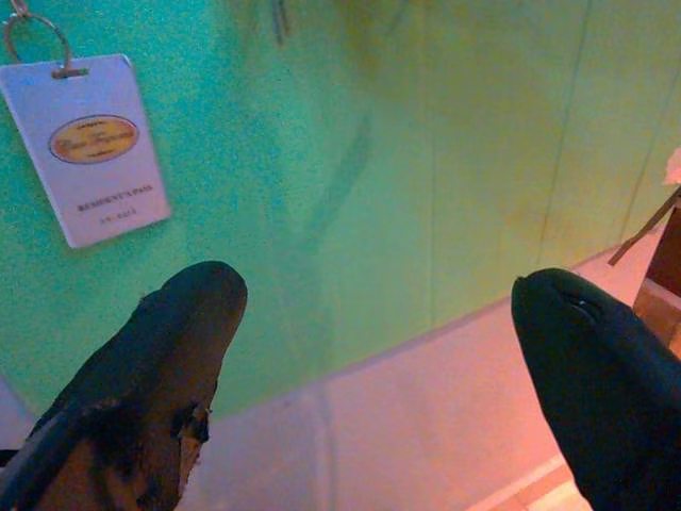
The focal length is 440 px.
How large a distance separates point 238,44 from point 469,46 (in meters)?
0.147

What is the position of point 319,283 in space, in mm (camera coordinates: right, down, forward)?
(-18, 21, 323)

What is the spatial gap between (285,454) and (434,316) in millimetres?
198

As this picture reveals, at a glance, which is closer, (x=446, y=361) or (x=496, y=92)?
(x=496, y=92)

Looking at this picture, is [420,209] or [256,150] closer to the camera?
[256,150]

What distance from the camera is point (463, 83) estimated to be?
0.941ft

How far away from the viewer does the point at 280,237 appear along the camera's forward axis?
288 mm

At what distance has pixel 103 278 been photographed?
0.811ft

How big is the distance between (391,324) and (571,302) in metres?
0.312

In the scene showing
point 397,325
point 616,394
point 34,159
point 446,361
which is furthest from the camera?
point 446,361

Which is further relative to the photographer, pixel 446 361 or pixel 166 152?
pixel 446 361

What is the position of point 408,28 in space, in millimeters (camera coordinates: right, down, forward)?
(37, -132, 251)

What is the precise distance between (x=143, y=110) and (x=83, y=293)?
0.363 feet

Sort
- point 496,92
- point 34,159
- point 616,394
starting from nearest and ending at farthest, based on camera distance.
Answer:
point 616,394 < point 34,159 < point 496,92

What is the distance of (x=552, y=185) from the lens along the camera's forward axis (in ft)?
1.251

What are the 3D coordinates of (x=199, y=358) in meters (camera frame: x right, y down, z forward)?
(-0.024, 0.017, 0.073)

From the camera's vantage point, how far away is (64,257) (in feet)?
0.759

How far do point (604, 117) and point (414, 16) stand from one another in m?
0.215

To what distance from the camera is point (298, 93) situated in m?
0.243

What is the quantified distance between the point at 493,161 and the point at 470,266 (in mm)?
99

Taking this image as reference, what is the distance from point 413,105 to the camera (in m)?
0.279

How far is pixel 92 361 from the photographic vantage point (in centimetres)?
6.4

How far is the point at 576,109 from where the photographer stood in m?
0.346
